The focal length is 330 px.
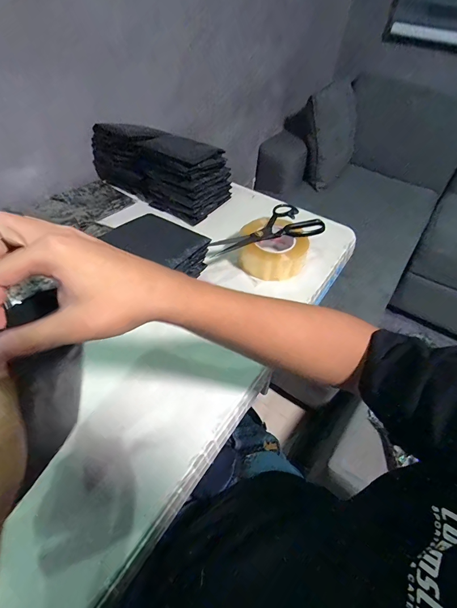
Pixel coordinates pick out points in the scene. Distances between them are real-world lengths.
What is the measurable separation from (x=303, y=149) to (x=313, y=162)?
0.07m

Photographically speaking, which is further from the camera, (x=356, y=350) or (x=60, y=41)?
(x=60, y=41)

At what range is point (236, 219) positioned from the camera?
832mm

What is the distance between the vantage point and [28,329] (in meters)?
0.23

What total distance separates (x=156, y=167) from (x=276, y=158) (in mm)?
947

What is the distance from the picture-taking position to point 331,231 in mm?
699

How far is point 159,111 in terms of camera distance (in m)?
1.21

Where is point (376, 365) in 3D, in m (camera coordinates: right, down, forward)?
(0.153, 0.064, 0.341)

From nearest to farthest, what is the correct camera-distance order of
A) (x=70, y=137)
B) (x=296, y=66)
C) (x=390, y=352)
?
1. (x=390, y=352)
2. (x=70, y=137)
3. (x=296, y=66)

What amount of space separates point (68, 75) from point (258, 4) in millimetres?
812

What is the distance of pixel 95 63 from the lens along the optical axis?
71.2 cm

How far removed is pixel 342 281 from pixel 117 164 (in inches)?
33.86

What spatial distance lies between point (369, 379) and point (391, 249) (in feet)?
3.71

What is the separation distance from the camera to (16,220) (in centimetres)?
25.2

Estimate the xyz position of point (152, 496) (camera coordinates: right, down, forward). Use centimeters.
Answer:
(-8.7, 22.0, 37.7)

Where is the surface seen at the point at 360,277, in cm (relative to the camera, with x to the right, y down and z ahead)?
(50.9, -10.4, 127.7)

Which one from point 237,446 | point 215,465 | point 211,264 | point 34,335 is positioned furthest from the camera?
point 211,264

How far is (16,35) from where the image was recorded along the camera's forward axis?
0.60 metres

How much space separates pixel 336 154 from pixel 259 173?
1.121 ft

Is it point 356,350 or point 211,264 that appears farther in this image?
point 211,264

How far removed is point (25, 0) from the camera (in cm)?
58.3

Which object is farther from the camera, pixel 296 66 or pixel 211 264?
pixel 296 66

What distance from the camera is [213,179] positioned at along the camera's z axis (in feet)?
2.33
